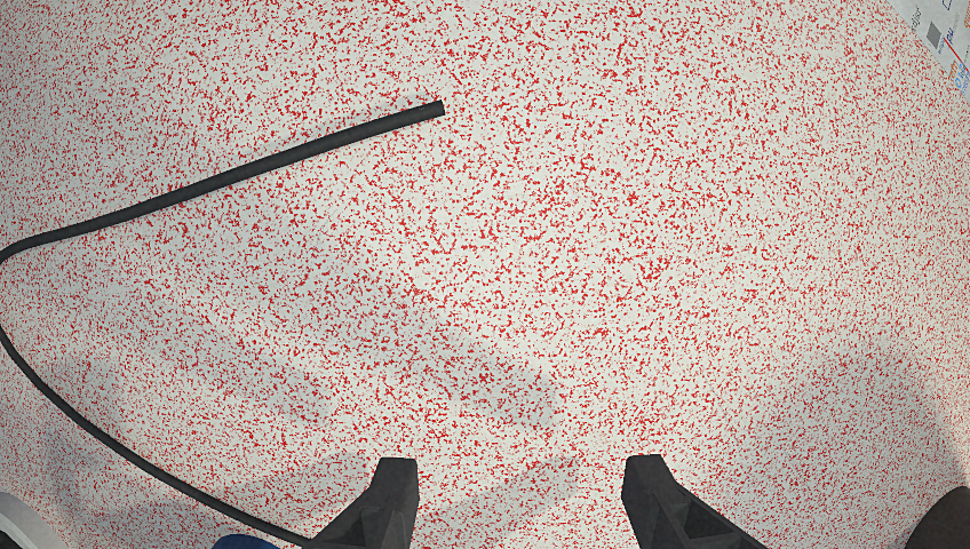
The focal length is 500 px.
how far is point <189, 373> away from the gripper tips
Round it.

Estimated at 0.12 m.

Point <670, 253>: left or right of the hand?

The answer is right.

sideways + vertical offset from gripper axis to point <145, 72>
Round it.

About 0.13 m to the left and 0.13 m up.

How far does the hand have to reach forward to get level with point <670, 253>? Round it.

About 0.02 m.

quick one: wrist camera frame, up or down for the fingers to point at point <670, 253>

I'd say up.

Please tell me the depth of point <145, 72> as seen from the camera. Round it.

Estimated at 0.14 m.

